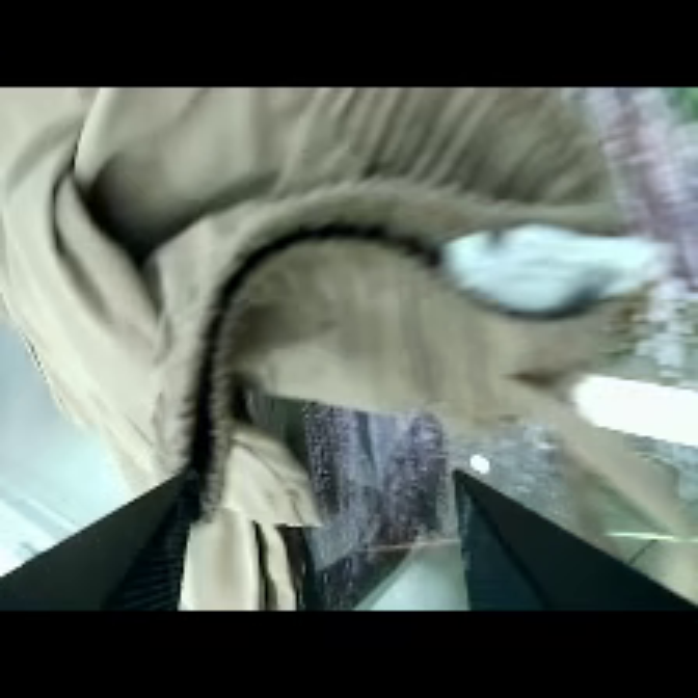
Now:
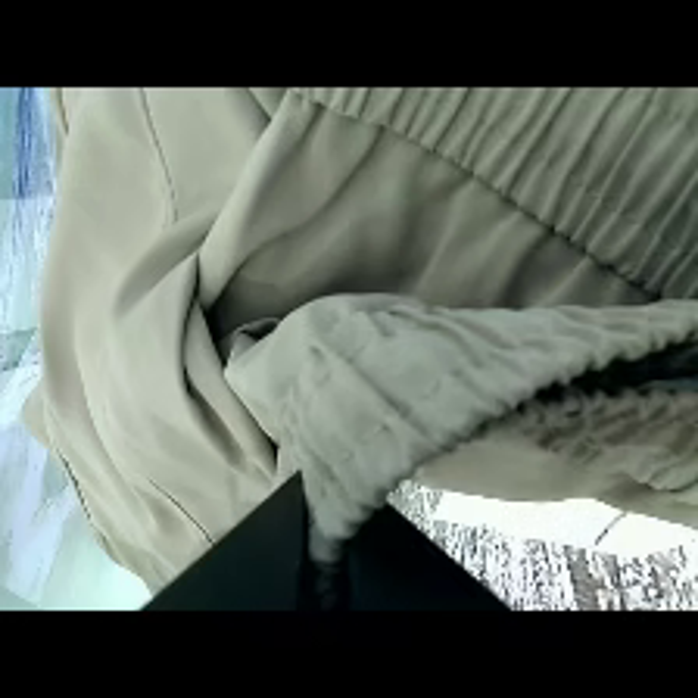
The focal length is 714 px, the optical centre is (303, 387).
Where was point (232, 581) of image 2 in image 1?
on the gripper
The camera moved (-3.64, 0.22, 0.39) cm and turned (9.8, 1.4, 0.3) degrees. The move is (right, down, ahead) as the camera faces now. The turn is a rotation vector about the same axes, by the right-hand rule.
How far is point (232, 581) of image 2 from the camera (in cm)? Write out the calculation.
Same point in image 1: it moves with the camera, so can't triangulate
Estimated depth ≈ 11.0 cm
